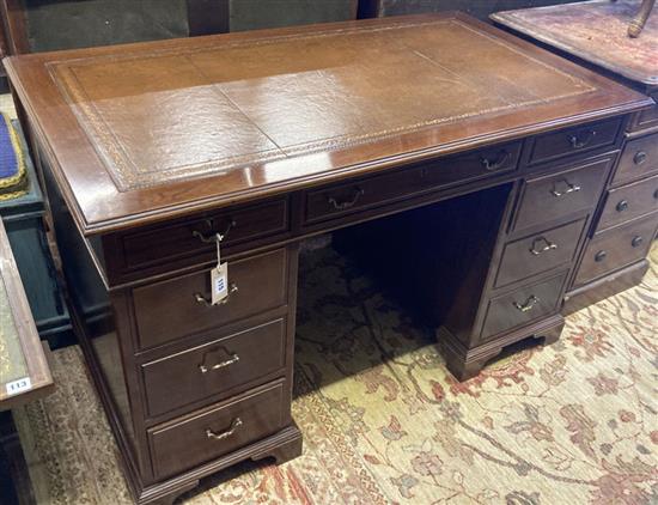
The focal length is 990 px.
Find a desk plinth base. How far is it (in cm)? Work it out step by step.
Position in the image: (492, 347)
Opposite edges: (445, 359), (564, 324)
Size in the image = √((564 - 445)² + (359 - 324)²) = 124 px
Physical size ≈ 33.7 cm
Distance = focal length · physical size / size in the image = 990 · 33.7 / 124 = 269.1 cm
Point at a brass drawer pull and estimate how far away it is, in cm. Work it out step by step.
Position in the image: (223, 302)
Opposite edges: (196, 302), (237, 291)
Size in the image = √((237 - 196)² + (302 - 291)²) = 42 px
Physical size ≈ 8.5 cm
Distance = focal length · physical size / size in the image = 990 · 8.5 / 42 = 200.4 cm
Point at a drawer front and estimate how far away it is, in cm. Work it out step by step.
Position in the image: (409, 181)
Opposite edges: (306, 210), (519, 152)
Size in the image = √((519 - 306)² + (210 - 152)²) = 221 px
Physical size ≈ 47.1 cm
Distance = focal length · physical size / size in the image = 990 · 47.1 / 221 = 211.0 cm
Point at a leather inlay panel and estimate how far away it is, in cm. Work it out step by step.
Position in the image: (293, 96)
Opposite edges: (78, 120), (590, 86)
Size in the image = √((590 - 78)² + (120 - 86)²) = 513 px
Physical size ≈ 112.6 cm
Distance = focal length · physical size / size in the image = 990 · 112.6 / 513 = 217.3 cm
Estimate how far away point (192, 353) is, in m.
2.081
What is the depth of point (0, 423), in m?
1.926
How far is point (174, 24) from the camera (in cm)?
249.0
